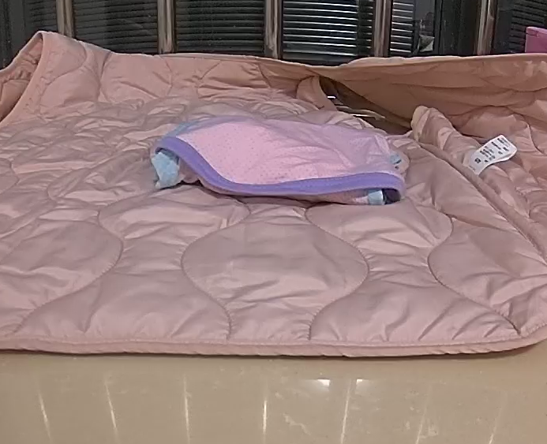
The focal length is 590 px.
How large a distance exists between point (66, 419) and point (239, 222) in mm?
164

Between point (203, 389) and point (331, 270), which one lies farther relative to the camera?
point (331, 270)

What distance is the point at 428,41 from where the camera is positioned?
811mm

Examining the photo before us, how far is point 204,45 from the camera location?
759 millimetres

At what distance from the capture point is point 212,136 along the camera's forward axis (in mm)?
378

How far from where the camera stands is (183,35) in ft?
2.47

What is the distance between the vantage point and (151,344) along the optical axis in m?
0.22

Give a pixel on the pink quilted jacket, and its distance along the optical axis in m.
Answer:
(123, 253), 0.292 m

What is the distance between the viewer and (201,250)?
29.4 centimetres

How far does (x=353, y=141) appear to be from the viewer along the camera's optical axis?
0.40 meters

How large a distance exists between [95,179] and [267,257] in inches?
6.93

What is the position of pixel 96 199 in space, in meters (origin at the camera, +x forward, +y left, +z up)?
(0.371, 0.113, 0.018)

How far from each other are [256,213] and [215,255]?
0.227 ft

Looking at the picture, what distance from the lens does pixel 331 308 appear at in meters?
0.25

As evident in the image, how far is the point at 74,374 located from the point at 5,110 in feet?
1.66

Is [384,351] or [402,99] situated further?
[402,99]

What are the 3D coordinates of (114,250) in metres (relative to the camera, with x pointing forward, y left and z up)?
(0.296, 0.081, -0.013)

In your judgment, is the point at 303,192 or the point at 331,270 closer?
the point at 331,270
